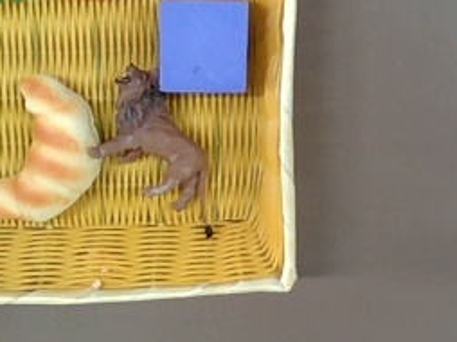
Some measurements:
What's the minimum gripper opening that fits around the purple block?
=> 0.059 m.
